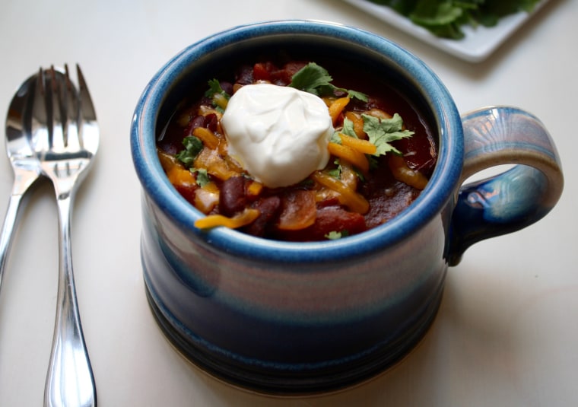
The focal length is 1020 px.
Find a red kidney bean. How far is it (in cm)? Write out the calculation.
Pixel: (233, 196)
Opposite edges: (228, 215), (237, 176)
Span in pixels = √((237 - 228)² + (215 - 176)²) = 40 px
True span ≈ 1.3 cm
Depth = focal length · true span / span in pixels = 1020 · 1.3 / 40 = 33.1 cm
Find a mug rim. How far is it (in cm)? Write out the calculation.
Pixel: (315, 248)
Opposite edges: (132, 143), (461, 157)
Span in pixels = √((461 - 132)² + (157 - 143)²) = 329 px
True span ≈ 11.0 cm
Depth = focal length · true span / span in pixels = 1020 · 11.0 / 329 = 34.1 cm
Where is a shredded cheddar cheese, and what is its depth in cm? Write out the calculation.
Pixel: (227, 220)
Opposite edges: (195, 224), (260, 213)
Span in pixels = √((260 - 195)² + (224 - 213)²) = 66 px
True span ≈ 2.2 cm
Depth = focal length · true span / span in pixels = 1020 · 2.2 / 66 = 34.0 cm
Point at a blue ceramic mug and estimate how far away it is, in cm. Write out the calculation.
Pixel: (344, 276)
Opposite edges: (152, 306), (547, 133)
Span in pixels = √((547 - 152)² + (306 - 133)²) = 431 px
True span ≈ 15.0 cm
Depth = focal length · true span / span in pixels = 1020 · 15.0 / 431 = 35.5 cm
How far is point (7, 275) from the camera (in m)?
0.411
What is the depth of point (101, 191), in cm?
44.2
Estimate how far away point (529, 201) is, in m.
0.383
